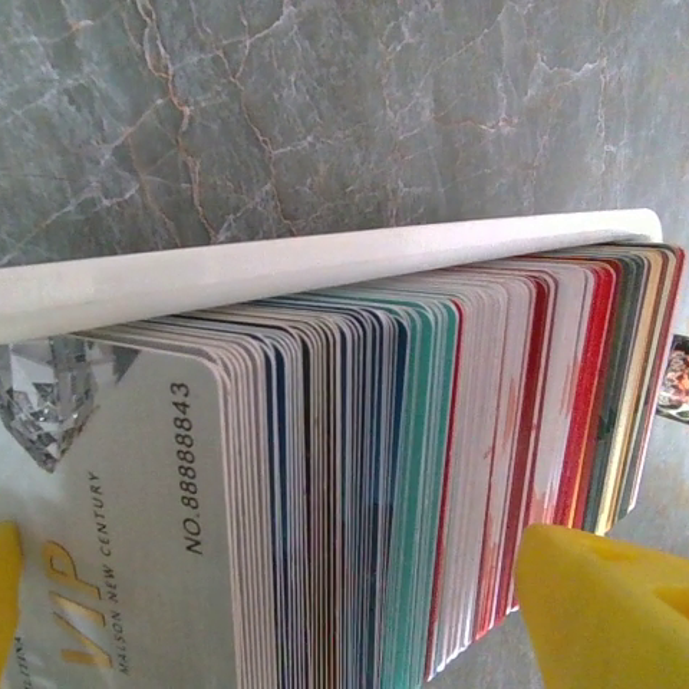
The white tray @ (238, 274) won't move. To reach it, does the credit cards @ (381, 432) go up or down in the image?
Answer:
up
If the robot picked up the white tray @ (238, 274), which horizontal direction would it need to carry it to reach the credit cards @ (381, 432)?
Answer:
right
